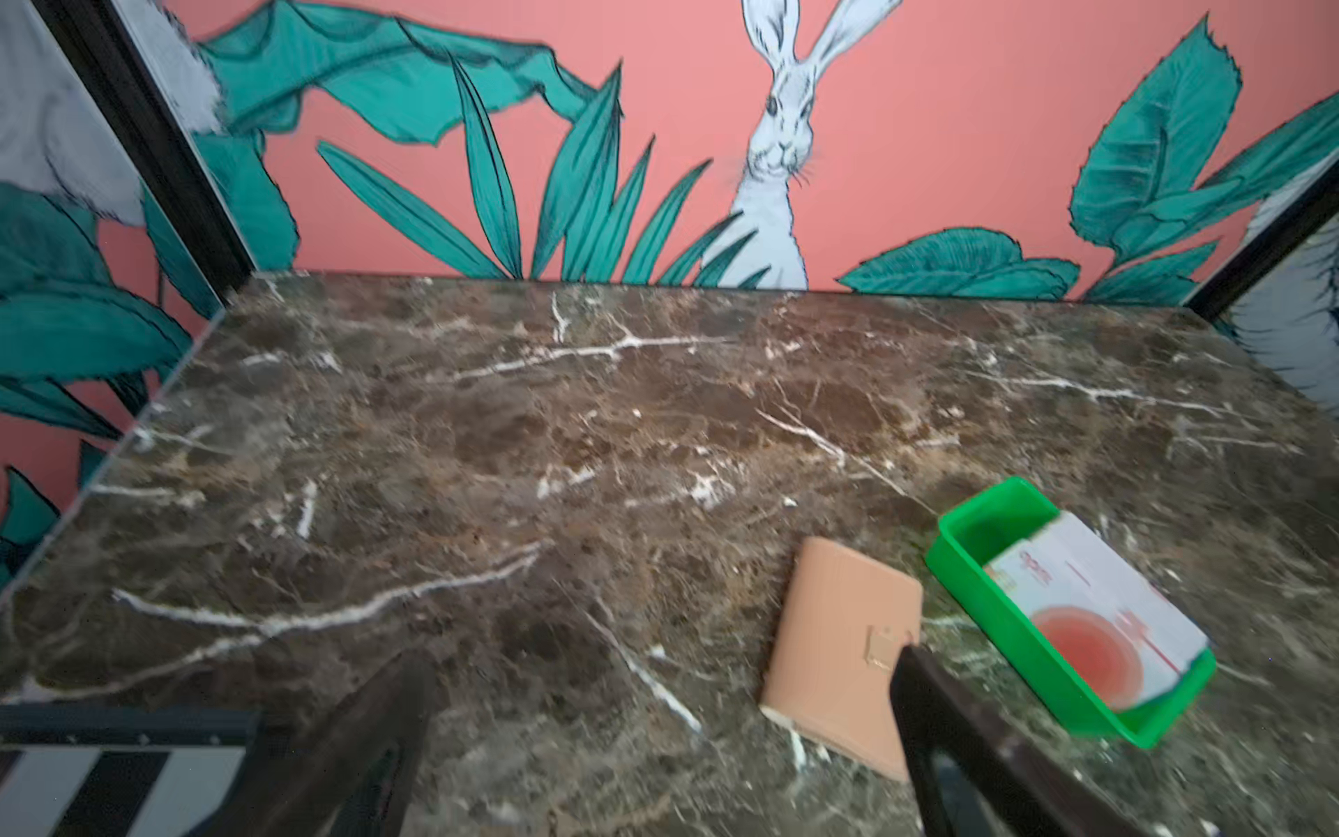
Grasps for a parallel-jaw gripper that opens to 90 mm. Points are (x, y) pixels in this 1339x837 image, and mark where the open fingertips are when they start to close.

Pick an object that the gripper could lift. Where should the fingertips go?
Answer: [[762, 609], [893, 676]]

